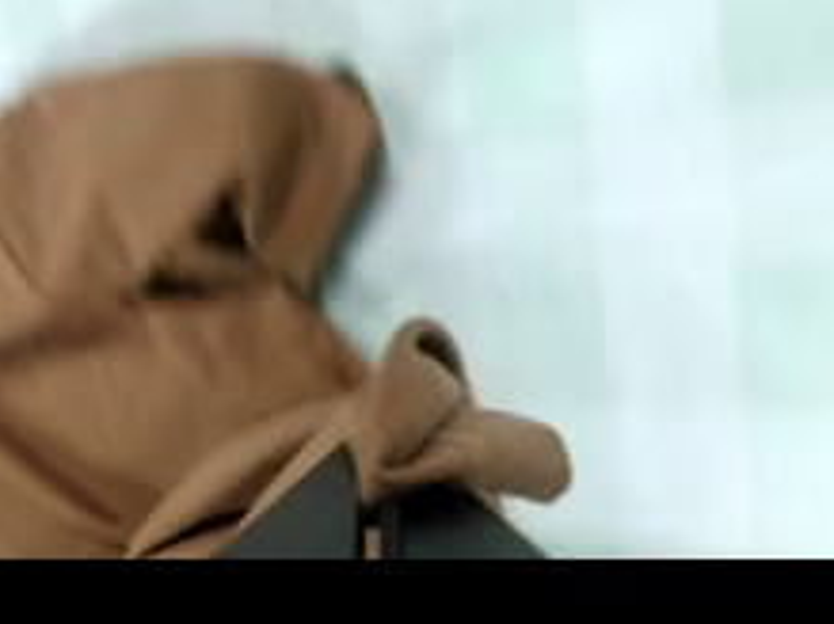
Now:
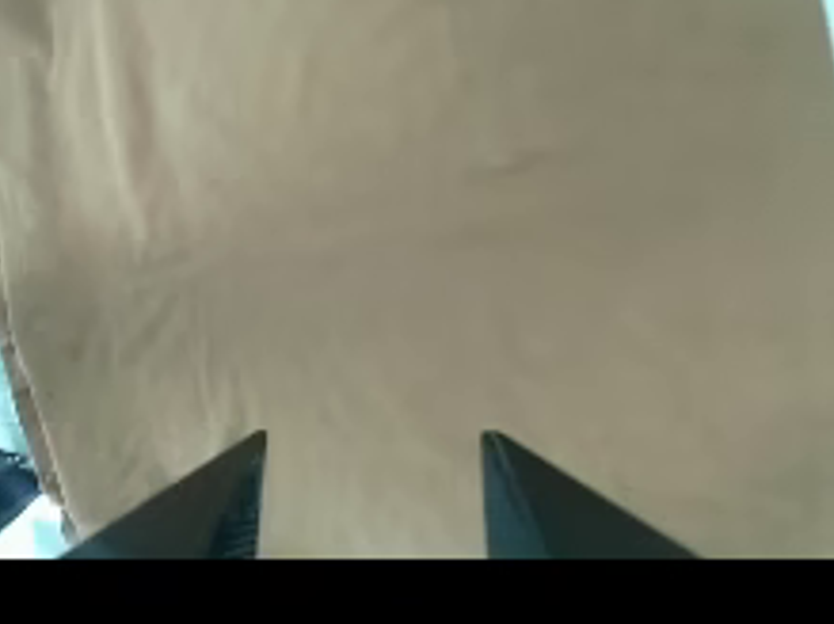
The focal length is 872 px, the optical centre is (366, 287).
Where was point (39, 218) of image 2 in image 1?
out of view
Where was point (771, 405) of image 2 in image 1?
out of view
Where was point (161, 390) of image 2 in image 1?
out of view
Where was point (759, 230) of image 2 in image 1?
out of view
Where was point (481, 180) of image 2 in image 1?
out of view
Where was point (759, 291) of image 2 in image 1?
out of view
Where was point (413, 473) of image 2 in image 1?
out of view
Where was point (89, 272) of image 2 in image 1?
out of view
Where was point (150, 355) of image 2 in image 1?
out of view
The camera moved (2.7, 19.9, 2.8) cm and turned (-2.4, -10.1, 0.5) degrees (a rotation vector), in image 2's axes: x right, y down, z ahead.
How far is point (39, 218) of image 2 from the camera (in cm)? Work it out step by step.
Match in image 1: out of view, so can't triangulate
Depth ≈ 58.4 cm
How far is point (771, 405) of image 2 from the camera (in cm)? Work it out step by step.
Match in image 1: out of view, so can't triangulate
Depth ≈ 27.2 cm
